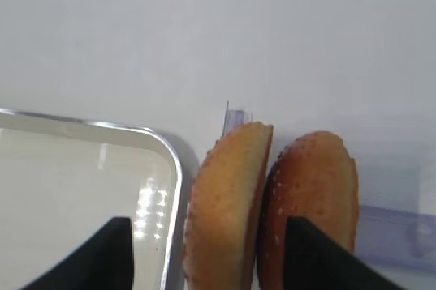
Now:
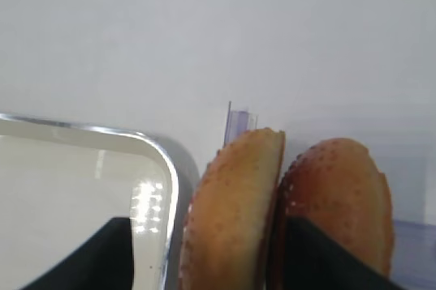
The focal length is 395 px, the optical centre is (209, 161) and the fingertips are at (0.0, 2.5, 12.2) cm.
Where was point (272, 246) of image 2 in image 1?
[261, 220]
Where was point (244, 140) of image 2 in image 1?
[239, 130]
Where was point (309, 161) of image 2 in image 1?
[293, 150]
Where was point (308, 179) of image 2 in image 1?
[292, 164]
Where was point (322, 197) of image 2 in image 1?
[302, 178]
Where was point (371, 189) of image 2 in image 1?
[342, 170]
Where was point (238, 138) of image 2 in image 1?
[233, 129]
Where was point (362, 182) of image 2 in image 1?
[335, 165]
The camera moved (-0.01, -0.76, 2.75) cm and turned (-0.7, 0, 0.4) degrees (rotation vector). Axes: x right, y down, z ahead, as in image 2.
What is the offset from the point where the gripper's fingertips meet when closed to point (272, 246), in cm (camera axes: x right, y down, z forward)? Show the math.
Match in image 1: (261, 220)
Lens distortion: small
With the camera's turn undone = (261, 220) rotated by (0.7, 0, -0.4) degrees = (261, 215)
Disparity in y = 215 - 246 = -31 px
Pixels from centre = 215 - 161 = 54 px
Depth = (focal length * move down - pixels from centre * move ahead) / disparity = (395 * (-0.76) - 54 * 2.75) / (-31) = (-300.2 - 148.5) / (-31) = -448.7 / (-31) = 14.5 cm
Right of the camera = (x - centre x) * depth / focal length = (272 - 209) * 14.5 / 395 = 2.3 cm
Down from the camera = (y - centre y) * depth / focal length = (246 - 161) * 14.5 / 395 = 3.1 cm
Offset = (right, down, depth) - fingertips = (2.3, 3.1, 14.5) - (0.0, 2.5, 12.2) = (2.3, 0.6, 2.3) cm
Is that point where the fingertips would close? no
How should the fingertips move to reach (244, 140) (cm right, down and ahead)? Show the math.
Match in image 1: (239, 130)
Lens distortion: small
With the camera's turn undone = (239, 130) rotated by (0.7, 0, -0.4) degrees = (239, 125)
Disparity in y = 125 - 140 = -15 px
Pixels from centre = 125 - 161 = -36 px
Depth = (focal length * move down - pixels from centre * move ahead) / disparity = (395 * (-0.76) - (-36) * 2.75) / (-15) = (-300.2 - (-99)) / (-15) = -201.2 / (-15) = 13.4 cm
Right of the camera = (x - centre x) * depth / focal length = (244 - 209) * 13.4 / 395 = 1.2 cm
Down from the camera = (y - centre y) * depth / focal length = (140 - 161) * 13.4 / 395 = -0.7 cm
Offset = (right, down, depth) - fingertips = (1.2, -0.7, 13.4) - (0.0, 2.5, 12.2) = (1.2, -3.2, 1.2) cm
Is that point where the fingertips would close? no
